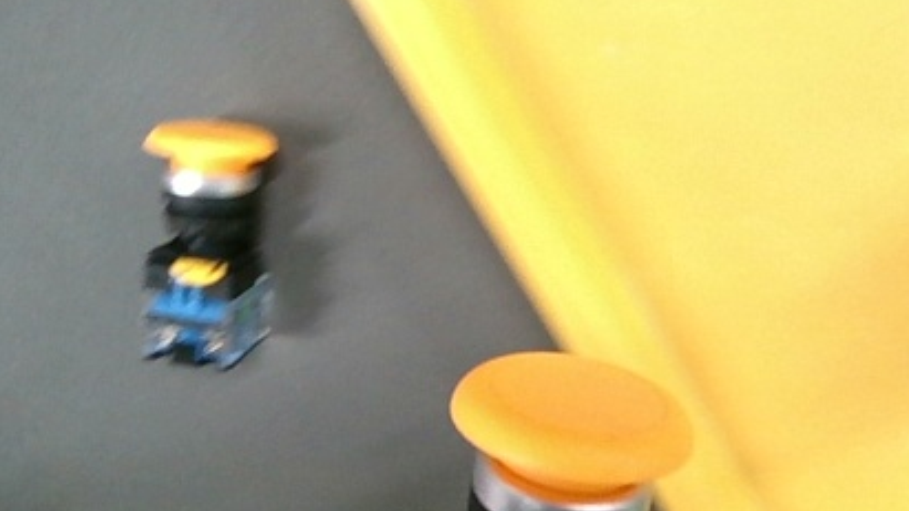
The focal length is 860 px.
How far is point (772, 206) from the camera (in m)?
0.292
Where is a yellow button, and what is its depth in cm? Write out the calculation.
Position in the image: (573, 425)
Edges: (454, 398), (686, 456)
Size in pixels = sqrt((686 - 454)^2 + (456 - 398)^2) = 239 px
True size: about 3.8 cm
Distance from the camera = focal length * true size / size in pixels = 860 * 3.8 / 239 = 13.7 cm
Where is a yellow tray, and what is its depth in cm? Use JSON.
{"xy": [834, 67], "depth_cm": 27.9}
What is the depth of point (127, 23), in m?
0.290
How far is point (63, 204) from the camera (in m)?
0.309
